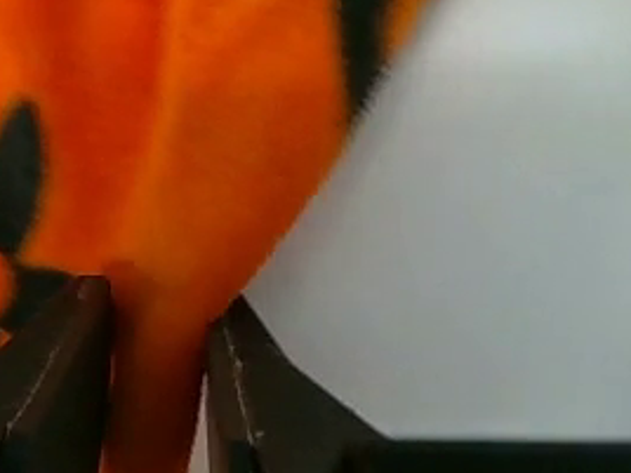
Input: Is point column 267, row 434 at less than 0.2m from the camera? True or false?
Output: True.
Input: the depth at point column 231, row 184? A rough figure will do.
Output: Approx. 0.13m.
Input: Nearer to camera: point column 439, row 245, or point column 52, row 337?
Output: Point column 52, row 337.
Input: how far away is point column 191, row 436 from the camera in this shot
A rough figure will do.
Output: Approx. 0.14m.
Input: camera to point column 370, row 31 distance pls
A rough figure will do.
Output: Approx. 0.13m.
